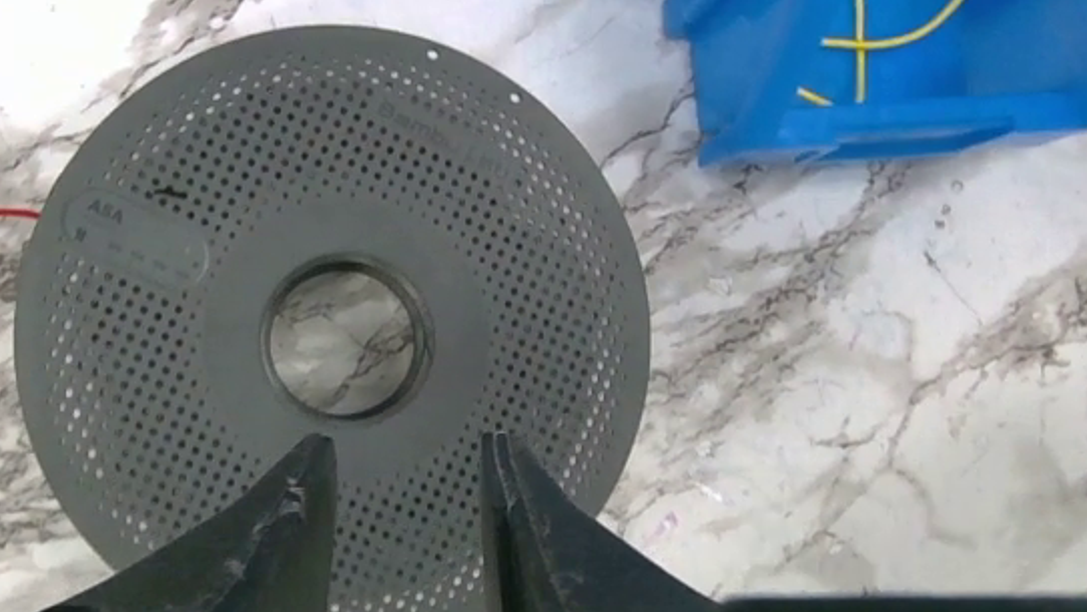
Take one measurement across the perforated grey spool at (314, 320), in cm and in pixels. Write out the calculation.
Real size ~ 19.7 cm
Edges: (42, 212), (627, 445)
Apparent size = sqrt((627 - 42)**2 + (445 - 212)**2) = 630 px
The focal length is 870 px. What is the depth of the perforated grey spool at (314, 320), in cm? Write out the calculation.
Depth = focal length * real size / apparent size = 870 * 19.7 / 630 = 27.2 cm
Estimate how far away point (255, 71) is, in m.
0.270
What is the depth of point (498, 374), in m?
0.280
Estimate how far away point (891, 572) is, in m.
0.373
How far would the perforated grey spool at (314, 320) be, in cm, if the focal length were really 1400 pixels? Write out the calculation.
Depth = focal length * real size / apparent size = 1400 * 19.7 / 630 = 43.8 cm
